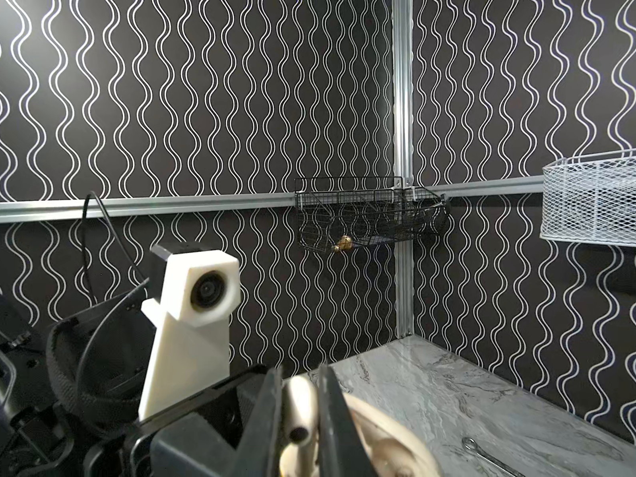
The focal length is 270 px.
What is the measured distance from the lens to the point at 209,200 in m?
0.53

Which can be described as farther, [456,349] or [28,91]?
[456,349]

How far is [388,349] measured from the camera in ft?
2.41

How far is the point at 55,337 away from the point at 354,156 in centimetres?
69.2

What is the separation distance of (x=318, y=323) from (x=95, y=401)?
0.60 meters

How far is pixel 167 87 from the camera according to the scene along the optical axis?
492mm

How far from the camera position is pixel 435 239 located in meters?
0.77

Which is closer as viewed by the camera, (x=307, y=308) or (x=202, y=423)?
(x=202, y=423)

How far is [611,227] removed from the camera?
0.38 m

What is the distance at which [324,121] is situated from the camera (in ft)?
2.22

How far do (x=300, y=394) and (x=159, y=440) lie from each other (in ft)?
0.25

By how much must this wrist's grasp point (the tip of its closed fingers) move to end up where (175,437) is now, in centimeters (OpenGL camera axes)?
(-5.2, -3.0, -1.5)

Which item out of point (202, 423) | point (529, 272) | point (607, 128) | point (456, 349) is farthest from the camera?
point (456, 349)

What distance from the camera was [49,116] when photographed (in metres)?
0.41

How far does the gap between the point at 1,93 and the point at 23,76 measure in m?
0.04

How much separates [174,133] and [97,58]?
161 millimetres

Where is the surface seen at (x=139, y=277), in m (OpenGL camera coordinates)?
(-0.354, -0.072, -0.505)

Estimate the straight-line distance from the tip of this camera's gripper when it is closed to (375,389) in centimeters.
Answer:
55.9

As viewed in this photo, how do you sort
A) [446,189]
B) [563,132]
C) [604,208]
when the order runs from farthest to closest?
[446,189], [563,132], [604,208]

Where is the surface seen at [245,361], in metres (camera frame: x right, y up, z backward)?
(-0.174, -0.273, -0.631)

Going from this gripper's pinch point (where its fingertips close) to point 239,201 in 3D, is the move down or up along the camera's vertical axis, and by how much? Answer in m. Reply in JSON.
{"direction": "up", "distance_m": 0.124}

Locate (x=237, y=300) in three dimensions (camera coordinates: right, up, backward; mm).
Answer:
(-45, -31, -144)

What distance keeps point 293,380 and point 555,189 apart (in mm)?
509

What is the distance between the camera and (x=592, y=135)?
0.49 meters

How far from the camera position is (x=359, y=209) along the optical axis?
75.8 cm

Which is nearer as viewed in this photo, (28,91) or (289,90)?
(28,91)

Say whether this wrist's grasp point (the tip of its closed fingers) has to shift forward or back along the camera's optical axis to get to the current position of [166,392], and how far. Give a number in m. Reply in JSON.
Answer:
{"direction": "forward", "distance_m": 0.041}
